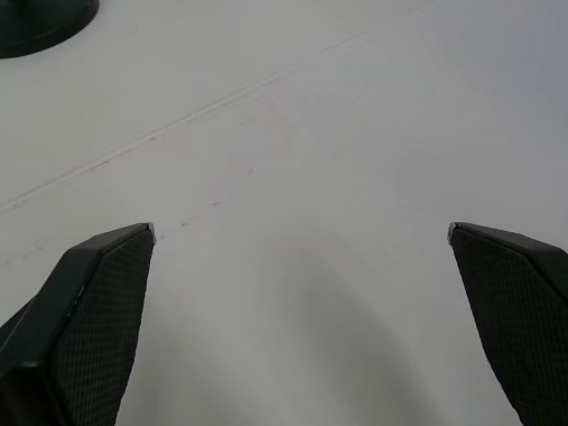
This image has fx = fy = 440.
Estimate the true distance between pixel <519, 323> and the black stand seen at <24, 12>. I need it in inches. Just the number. 13.0
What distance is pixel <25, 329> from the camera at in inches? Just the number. 2.3
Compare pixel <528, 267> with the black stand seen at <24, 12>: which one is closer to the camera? pixel <528, 267>
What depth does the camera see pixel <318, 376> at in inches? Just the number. 5.5
